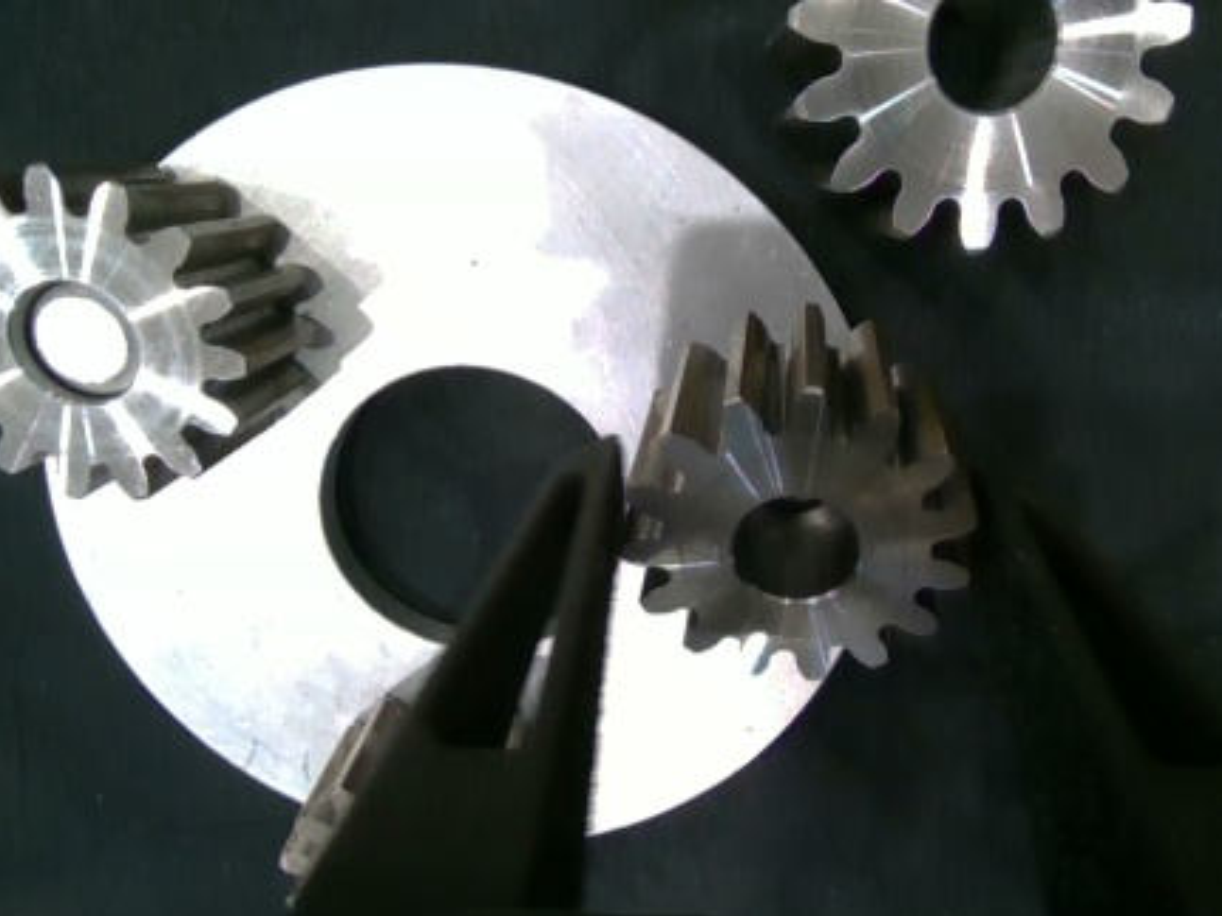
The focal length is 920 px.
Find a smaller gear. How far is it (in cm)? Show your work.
Position in the image: (789, 511)
Endpoints: (638, 564), (942, 438)
Apparent size = sqrt((942 - 638)^2 + (564 - 438)^2) = 329 px
Actual size: about 3.9 cm
Depth = focal length * actual size / apparent size = 920 * 3.9 / 329 = 10.9 cm
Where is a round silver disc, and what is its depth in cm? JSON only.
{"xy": [352, 682], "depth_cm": 16.4}
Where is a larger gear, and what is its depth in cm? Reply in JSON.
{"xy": [985, 97], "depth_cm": 12.4}
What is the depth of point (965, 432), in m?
0.160
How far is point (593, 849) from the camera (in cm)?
18.9
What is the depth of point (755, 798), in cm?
18.7
